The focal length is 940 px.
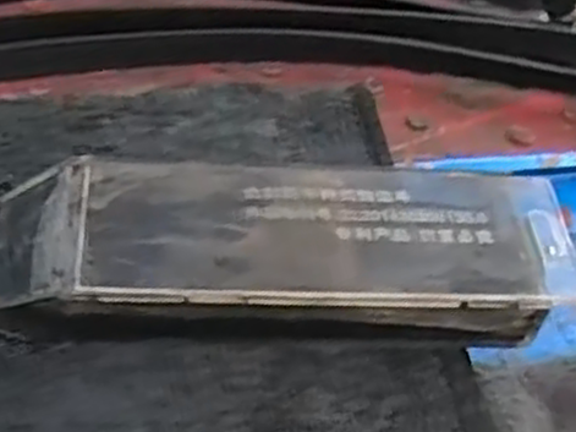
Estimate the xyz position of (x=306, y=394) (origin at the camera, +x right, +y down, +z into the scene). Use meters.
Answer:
(0.004, 0.041, 0.218)

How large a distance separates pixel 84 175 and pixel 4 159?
0.04 metres

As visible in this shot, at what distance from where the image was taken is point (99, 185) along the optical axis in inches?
9.15

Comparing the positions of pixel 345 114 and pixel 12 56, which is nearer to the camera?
pixel 345 114

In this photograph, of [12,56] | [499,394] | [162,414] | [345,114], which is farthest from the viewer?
[12,56]

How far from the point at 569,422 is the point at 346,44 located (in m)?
0.23

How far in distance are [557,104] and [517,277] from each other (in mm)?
233

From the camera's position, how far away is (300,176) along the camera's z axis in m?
0.24

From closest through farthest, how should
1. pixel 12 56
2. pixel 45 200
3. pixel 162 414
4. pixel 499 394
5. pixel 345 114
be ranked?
1. pixel 162 414
2. pixel 45 200
3. pixel 499 394
4. pixel 345 114
5. pixel 12 56

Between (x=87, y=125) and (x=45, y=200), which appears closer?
(x=45, y=200)

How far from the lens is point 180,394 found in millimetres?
214

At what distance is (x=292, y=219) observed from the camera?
23.2 cm

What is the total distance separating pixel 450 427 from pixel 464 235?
4.7cm

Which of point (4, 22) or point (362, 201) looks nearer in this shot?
point (362, 201)

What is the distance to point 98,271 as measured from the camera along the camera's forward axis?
0.701ft

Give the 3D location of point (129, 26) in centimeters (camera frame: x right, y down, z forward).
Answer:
(-7.4, -8.8, 44.0)

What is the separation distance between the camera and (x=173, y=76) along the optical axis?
16.49 inches

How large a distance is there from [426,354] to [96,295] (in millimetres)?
82

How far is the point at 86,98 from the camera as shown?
0.911ft

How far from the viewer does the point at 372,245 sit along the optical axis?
23.0 cm

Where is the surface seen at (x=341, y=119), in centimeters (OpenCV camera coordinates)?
(1.6, -2.9, 28.8)

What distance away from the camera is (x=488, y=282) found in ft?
0.74
